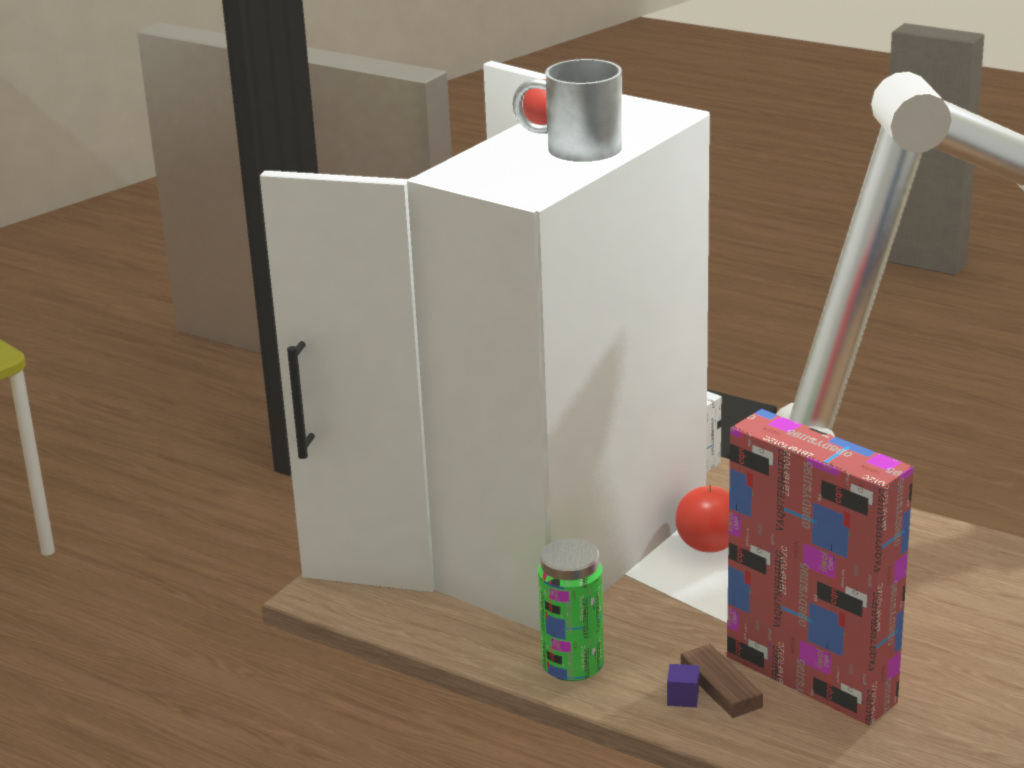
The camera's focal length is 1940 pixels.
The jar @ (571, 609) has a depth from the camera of 2.0 m.
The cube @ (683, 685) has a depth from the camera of 2.0 m.
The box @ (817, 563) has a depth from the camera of 2.0 m.
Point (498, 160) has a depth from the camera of 2.0 m.
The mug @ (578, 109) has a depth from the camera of 2.0 m.
